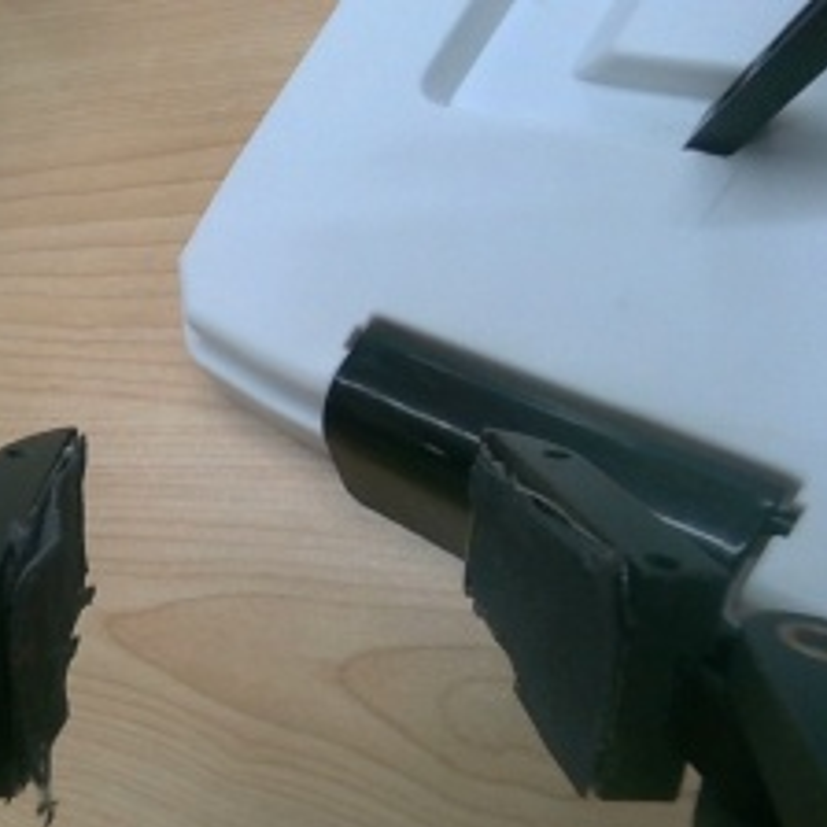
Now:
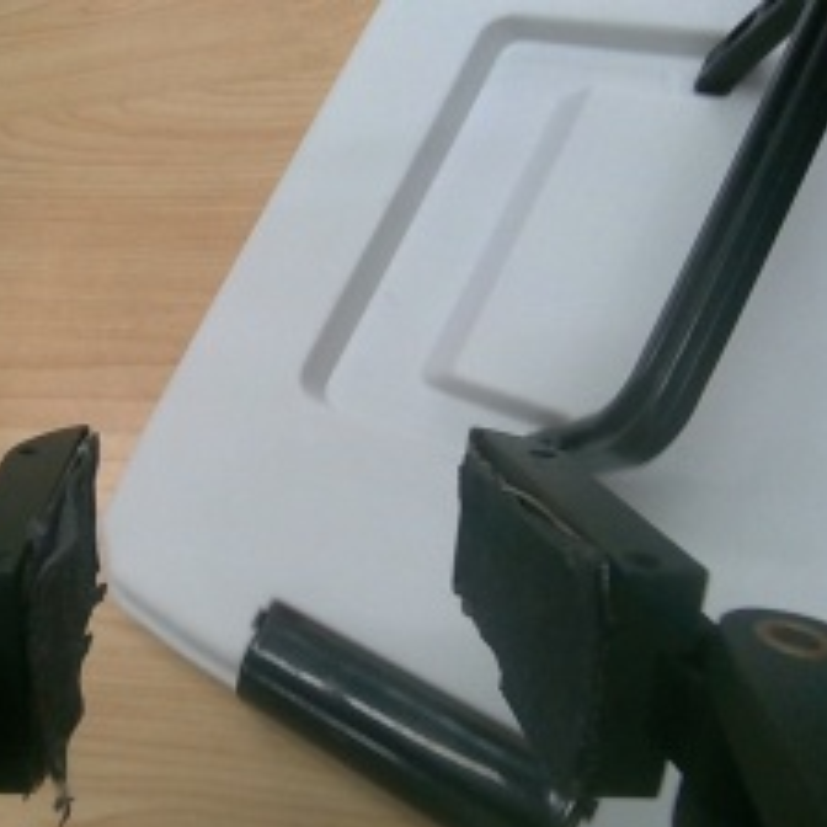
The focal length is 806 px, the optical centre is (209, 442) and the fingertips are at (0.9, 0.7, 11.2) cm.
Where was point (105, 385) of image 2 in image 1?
[196, 169]
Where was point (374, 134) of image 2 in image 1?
out of view
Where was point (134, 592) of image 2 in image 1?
[210, 327]
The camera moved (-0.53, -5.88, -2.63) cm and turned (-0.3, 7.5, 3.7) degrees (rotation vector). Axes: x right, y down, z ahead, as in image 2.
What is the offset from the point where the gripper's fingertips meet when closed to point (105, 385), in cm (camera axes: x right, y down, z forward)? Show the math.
Same point in image 1: (196, 169)
Lens distortion: small
Without the rotation = (196, 169) rotated by (0.3, -7.5, -3.7) degrees = (71, 166)
Parallax in y = 166 - 385 = -219 px
Pixels from centre = 166 - 442 = -276 px
Depth = (focal length * move down - pixels from centre * move ahead) / parallax = (806 * (-5.88) - (-276) * (-2.63)) / (-219) = (-4739.28 - 725.88) / (-219) = -5465.16 / (-219) = 25.0 cm
Right of the camera = (x - centre x) * depth / focal length = (105 - 209) * 25.0 / 806 = -3.2 cm
Down from the camera = (y - centre y) * depth / focal length = (385 - 442) * 25.0 / 806 = -1.8 cm
Offset = (right, down, depth) - fingertips = (-3.2, -1.8, 25.0) - (0.9, 0.7, 11.2) = (-4.1, -2.5, 13.8) cm
Would the fingertips close on that exact spot? no
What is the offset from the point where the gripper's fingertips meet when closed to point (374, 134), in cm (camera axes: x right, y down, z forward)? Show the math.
Same point in image 1: out of view, so can't triangulate
Estimated depth ≈ 20.4 cm
Right of the camera = (x - centre x) * depth / focal length = (374 - 209) * 20.4 / 806 = 4.2 cm
Down from the camera = (y - centre y) * depth / focal length = (134 - 442) * 20.4 / 806 = -7.8 cm
Offset = (right, down, depth) - fingertips = (4.2, -7.8, 20.4) - (0.9, 0.7, 11.2) = (3.3, -8.5, 9.2) cm
Would the fingertips close on that exact spot? no
